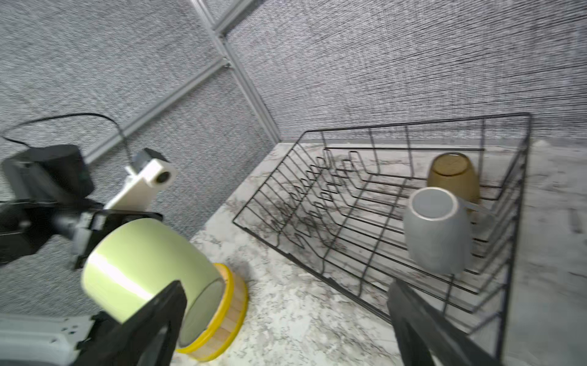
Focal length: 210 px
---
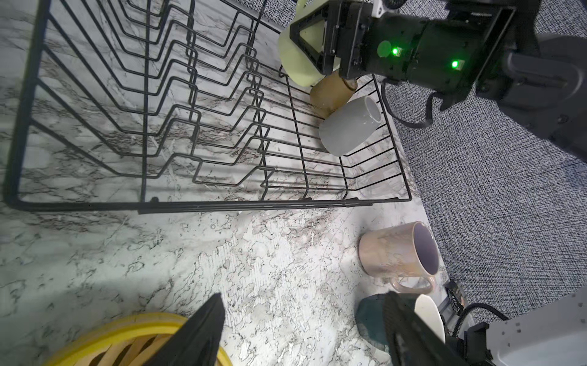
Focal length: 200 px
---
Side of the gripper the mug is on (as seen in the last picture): right
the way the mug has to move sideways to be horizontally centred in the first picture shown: left.
